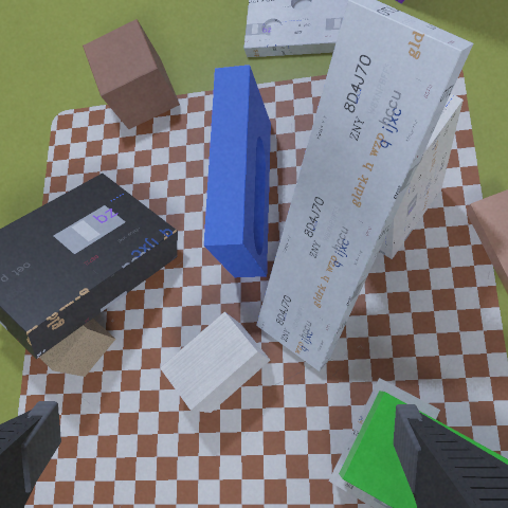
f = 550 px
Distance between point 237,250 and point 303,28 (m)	0.25 m
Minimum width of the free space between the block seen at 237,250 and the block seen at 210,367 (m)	0.04 m
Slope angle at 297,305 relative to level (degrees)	54°
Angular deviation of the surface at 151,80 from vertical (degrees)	0°
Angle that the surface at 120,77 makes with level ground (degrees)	1°
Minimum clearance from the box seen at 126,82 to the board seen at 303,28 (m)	0.08 m
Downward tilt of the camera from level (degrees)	68°
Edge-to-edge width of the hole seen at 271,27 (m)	0.02 m
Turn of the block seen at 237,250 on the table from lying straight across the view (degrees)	88°
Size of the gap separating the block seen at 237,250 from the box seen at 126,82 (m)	0.07 m
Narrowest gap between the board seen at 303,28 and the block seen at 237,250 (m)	0.07 m
